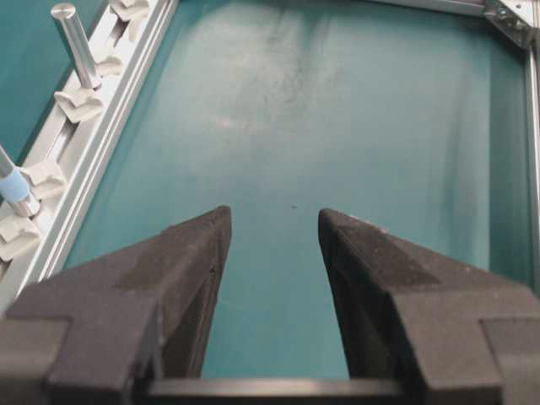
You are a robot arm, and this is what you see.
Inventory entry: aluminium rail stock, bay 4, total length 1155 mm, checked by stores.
Q1. In this photo, does the teal counter at (x=338, y=110) lie less than 20 cm from the point the shot was taken from? (Y/N)
A1. N

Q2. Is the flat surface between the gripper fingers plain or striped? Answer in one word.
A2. Plain

Q3. What depth does the camera see the point at (x=496, y=306) at in centimeters? Leave out the unit.
A3. 7.4

Q4. What distance separates the point at (x=485, y=94) from the teal counter at (x=338, y=110) in centimeters? Leave out the unit.
A4. 9.5

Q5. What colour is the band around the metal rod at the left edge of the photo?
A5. The band is light blue.

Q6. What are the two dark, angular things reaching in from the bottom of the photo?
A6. They are the fingers of the gripper.

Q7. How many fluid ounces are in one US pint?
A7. 16 fluid ounces

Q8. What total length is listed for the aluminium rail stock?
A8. The listed total length is 1155 mm.

